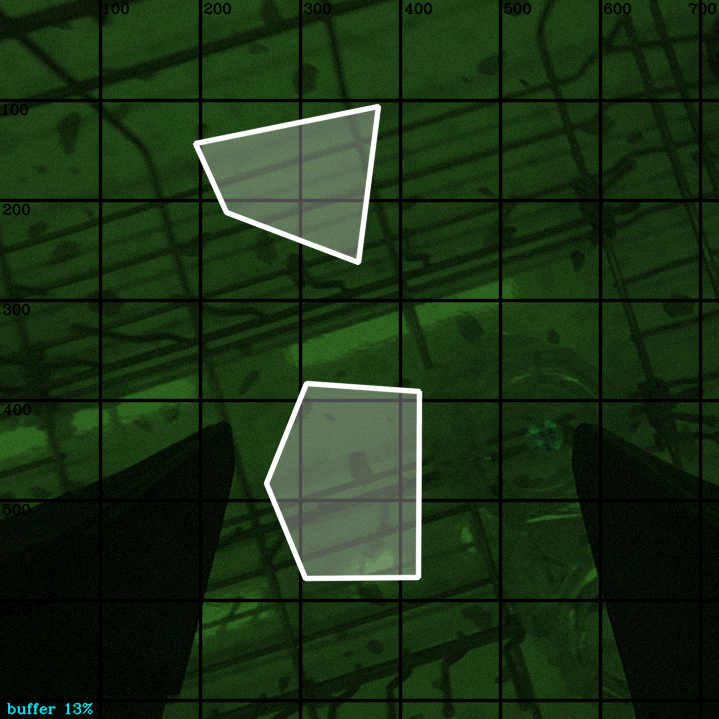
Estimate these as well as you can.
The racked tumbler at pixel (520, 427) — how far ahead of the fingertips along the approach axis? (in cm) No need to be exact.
4
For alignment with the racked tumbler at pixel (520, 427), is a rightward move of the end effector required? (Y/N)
Y
